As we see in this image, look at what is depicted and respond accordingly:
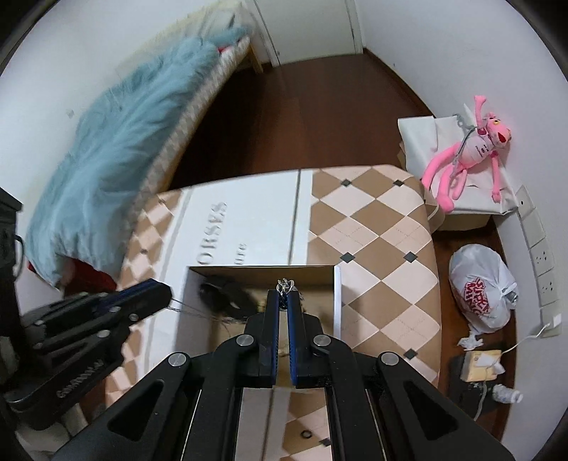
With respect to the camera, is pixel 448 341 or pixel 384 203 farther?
pixel 448 341

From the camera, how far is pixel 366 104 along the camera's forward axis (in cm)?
108.0

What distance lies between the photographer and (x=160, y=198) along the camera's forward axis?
448 mm

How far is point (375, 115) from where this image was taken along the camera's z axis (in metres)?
1.017

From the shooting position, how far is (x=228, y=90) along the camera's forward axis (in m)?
1.689

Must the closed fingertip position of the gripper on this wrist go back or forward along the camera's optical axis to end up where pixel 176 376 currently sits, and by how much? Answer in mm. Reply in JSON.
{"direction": "back", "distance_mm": 74}

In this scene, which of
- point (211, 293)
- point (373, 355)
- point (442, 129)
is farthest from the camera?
point (442, 129)

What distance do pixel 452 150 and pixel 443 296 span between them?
0.494 meters

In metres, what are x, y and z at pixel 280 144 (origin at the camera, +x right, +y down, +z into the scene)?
(-0.009, -0.515, 1.087)

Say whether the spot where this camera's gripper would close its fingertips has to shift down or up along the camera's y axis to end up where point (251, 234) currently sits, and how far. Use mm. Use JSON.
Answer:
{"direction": "up", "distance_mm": 47}

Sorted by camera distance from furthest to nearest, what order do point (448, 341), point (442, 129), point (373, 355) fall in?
point (442, 129)
point (448, 341)
point (373, 355)

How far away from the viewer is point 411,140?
625 mm

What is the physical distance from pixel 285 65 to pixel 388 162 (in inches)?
67.43

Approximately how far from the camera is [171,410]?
42 mm

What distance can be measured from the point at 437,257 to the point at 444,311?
0.191m

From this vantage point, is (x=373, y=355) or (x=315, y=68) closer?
(x=373, y=355)

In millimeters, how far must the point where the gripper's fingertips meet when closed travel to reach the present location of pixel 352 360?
69

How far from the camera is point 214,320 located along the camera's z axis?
284mm

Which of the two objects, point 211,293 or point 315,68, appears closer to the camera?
point 211,293

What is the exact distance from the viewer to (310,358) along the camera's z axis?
0.072 m

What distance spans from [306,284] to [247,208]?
0.549 ft

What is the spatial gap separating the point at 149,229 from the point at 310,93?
141.0 centimetres

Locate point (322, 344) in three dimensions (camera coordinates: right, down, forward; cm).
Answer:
(1.5, 3.9, 7.6)

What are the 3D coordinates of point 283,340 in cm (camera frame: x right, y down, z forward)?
(0.1, 10.0, 20.6)

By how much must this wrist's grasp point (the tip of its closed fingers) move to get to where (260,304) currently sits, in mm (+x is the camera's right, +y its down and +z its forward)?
(-30, 45, 145)

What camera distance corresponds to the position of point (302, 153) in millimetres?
1018

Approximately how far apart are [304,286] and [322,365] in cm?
19.8
